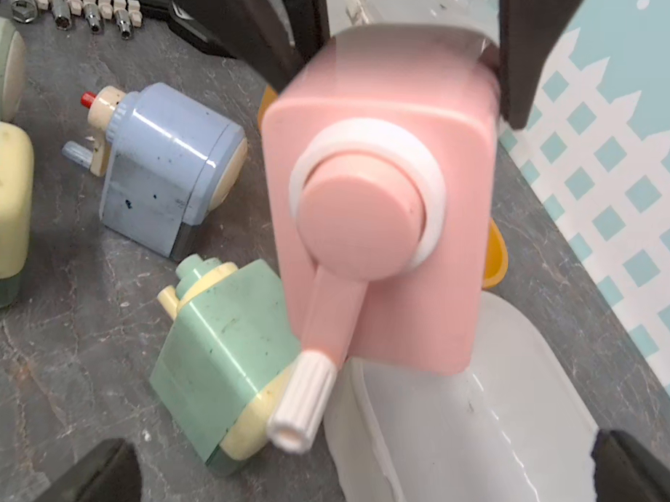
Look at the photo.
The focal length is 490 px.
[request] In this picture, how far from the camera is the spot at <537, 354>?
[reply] 34.4 cm
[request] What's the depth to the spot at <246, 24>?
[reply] 11.6 cm
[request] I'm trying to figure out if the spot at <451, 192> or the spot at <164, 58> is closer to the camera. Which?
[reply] the spot at <451, 192>
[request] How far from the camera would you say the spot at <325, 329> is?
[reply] 11.6 cm
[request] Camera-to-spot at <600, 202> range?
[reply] 58.2 cm
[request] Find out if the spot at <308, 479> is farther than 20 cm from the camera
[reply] yes
